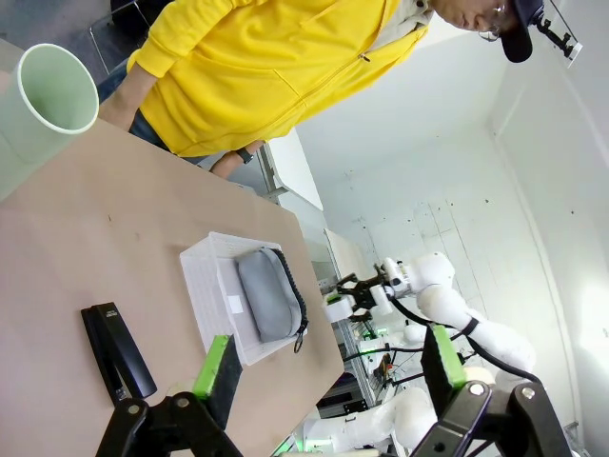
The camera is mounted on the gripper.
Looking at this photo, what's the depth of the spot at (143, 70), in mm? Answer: approx. 535 millimeters
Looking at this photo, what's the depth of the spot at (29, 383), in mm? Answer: approx. 232 millimeters
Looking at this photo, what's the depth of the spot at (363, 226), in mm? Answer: approx. 3729 millimeters
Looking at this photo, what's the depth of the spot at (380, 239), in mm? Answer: approx. 3637 millimeters
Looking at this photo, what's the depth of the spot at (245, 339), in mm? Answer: approx. 634 millimeters
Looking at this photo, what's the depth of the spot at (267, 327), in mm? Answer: approx. 674 millimeters
